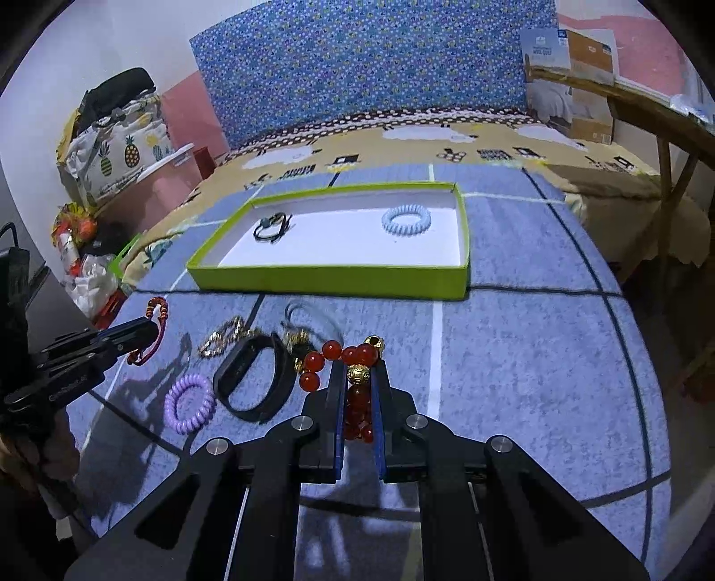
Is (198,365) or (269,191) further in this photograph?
(269,191)

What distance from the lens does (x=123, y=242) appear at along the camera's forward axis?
2.813 feet

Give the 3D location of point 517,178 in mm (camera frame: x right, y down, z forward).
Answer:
(240, -180, 328)

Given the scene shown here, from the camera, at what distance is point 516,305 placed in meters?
0.183

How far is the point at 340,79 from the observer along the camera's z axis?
103.0 cm

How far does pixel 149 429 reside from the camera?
0.158m

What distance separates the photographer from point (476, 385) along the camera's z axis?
0.149 m

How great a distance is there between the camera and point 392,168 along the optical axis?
1.327 feet

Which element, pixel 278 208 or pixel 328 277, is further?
pixel 278 208

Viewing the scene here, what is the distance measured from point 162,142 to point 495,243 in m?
1.285

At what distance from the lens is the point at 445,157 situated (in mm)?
607

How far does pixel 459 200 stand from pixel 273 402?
0.800 feet

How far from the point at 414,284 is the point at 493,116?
1286mm

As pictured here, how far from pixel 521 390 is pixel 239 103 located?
5.437 ft

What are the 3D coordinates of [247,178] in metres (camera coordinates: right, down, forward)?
(-0.348, -0.393, 0.781)

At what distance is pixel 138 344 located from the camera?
0.158m

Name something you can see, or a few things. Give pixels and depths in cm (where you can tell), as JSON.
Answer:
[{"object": "gold hair clip", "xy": [224, 342], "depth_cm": 21.3}, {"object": "black wristband", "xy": [253, 380], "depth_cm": 18.2}, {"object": "red bead bracelet", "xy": [340, 353]}, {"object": "wooden chair", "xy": [670, 133]}, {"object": "purple coil tie", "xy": [190, 402]}]
